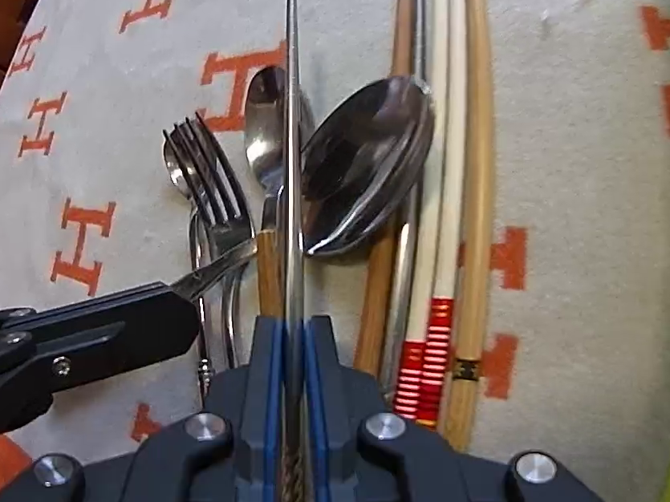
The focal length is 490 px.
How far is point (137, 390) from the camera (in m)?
0.178
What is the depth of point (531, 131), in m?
0.126
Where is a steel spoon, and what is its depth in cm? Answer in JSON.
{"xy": [362, 161], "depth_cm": 12.8}
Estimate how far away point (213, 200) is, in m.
0.178
